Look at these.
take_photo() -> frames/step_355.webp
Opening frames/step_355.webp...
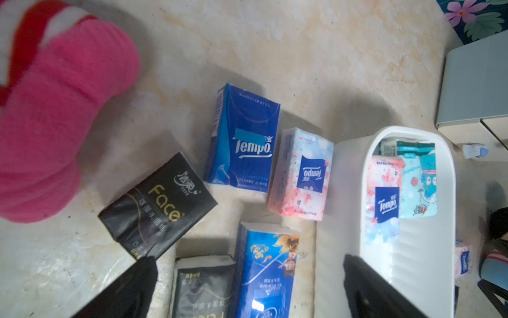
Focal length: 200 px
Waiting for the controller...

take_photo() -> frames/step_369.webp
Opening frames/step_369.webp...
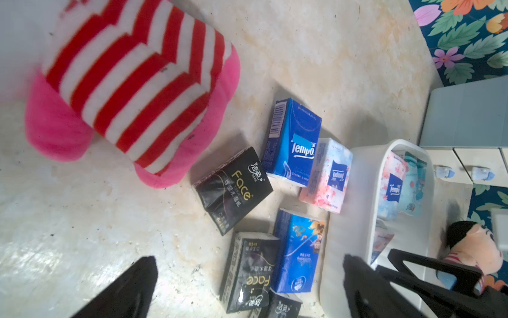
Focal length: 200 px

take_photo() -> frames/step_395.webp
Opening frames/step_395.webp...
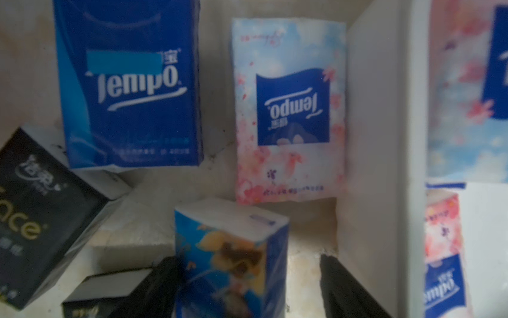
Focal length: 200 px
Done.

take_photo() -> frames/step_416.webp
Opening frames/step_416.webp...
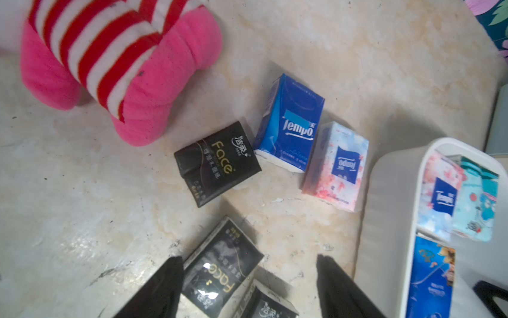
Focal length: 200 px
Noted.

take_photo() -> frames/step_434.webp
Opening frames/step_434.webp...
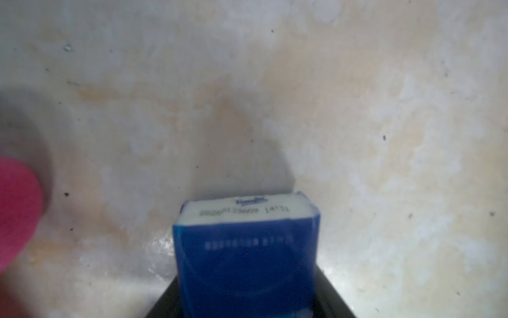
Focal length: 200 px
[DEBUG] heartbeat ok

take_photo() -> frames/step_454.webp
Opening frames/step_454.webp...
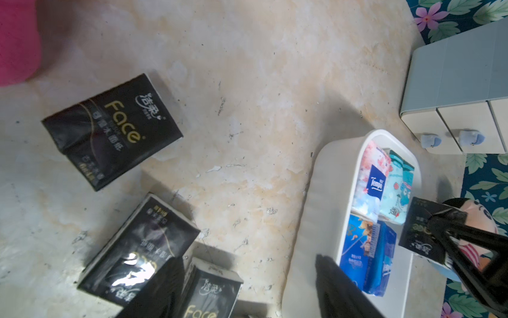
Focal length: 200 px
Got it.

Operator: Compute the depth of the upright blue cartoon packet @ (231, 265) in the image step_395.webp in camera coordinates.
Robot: 7.7 cm
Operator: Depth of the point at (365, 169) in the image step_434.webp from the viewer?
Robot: 9.6 cm
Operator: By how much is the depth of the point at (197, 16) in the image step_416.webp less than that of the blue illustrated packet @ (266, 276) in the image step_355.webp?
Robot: 3.9 cm
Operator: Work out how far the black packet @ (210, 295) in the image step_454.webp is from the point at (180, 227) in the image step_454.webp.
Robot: 5.9 cm
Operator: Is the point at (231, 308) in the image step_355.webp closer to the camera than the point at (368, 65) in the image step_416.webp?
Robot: yep
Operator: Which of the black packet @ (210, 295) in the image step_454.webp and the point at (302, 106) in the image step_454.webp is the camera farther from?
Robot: the point at (302, 106) in the image step_454.webp
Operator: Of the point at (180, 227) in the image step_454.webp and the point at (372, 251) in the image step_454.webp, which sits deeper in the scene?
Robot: the point at (372, 251) in the image step_454.webp
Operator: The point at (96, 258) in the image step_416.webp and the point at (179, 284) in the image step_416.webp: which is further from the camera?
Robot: the point at (96, 258) in the image step_416.webp
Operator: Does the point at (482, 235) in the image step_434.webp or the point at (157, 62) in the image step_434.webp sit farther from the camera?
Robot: the point at (482, 235) in the image step_434.webp
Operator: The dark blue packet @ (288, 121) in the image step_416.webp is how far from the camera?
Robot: 18.2 cm
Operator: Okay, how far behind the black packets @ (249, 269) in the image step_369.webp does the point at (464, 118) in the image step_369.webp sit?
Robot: 18.6 cm
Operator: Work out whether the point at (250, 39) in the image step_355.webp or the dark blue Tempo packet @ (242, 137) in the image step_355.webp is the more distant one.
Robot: the point at (250, 39) in the image step_355.webp
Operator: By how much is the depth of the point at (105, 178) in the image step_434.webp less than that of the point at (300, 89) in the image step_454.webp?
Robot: 14.8 cm
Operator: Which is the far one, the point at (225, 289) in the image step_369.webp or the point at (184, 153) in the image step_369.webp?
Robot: the point at (225, 289) in the image step_369.webp
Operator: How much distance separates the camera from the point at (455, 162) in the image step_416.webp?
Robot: 21.1 cm
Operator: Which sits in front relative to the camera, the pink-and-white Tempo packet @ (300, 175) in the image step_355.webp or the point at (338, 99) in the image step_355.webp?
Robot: the pink-and-white Tempo packet @ (300, 175) in the image step_355.webp
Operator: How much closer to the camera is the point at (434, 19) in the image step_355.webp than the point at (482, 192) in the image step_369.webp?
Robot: 34.2 cm
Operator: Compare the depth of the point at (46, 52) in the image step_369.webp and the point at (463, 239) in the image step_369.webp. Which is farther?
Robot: the point at (463, 239) in the image step_369.webp
